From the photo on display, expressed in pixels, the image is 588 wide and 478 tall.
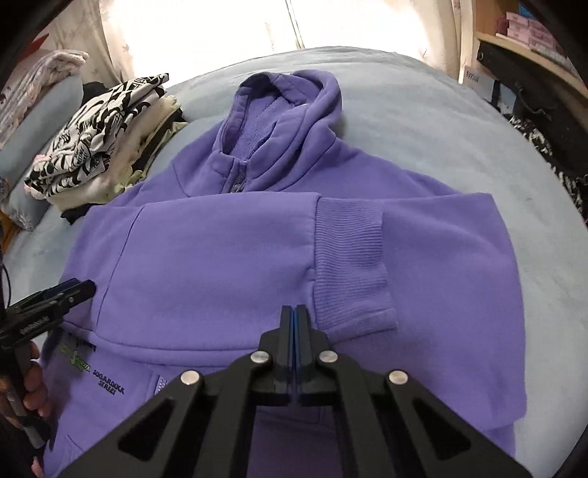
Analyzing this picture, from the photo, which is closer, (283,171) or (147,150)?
(283,171)

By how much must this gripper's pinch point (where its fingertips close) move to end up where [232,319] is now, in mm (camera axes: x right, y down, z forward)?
(-40, 4, 3)

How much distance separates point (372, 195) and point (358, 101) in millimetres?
247

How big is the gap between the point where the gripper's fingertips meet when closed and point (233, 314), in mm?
39

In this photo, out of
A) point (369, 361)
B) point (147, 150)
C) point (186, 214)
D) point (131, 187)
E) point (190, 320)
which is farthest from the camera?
point (147, 150)

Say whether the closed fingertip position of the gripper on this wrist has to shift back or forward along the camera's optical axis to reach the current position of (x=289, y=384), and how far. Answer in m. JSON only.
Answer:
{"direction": "back", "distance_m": 0.060}

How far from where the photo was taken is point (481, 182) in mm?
184

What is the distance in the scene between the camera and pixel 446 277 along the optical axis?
129 mm

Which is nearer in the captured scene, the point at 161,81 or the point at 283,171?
the point at 283,171

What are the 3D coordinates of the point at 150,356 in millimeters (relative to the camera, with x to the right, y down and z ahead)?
(-99, 71, 119)

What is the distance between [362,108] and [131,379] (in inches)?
17.25

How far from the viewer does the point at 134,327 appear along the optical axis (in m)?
0.134

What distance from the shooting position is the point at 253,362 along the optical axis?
74 mm

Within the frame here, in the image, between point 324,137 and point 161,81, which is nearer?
point 324,137

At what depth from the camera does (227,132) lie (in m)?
0.247

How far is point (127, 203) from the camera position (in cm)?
24.1

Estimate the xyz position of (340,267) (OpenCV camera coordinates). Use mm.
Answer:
(29, 9, 139)

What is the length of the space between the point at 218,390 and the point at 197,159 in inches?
10.71

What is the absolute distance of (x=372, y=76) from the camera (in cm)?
38.7

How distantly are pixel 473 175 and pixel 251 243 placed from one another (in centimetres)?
25.5

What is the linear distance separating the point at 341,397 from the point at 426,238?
13.5 centimetres

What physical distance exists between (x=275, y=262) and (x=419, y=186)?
0.153 meters

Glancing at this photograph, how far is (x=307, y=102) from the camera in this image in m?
0.300

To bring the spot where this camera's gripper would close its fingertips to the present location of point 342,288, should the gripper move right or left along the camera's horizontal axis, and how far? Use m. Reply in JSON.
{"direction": "right", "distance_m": 0.028}

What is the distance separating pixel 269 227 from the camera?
0.157 m

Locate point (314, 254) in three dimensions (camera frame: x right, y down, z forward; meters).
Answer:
(0.012, 0.001, 0.140)

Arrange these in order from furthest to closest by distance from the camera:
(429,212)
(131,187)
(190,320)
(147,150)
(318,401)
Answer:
(147,150) → (131,187) → (429,212) → (190,320) → (318,401)
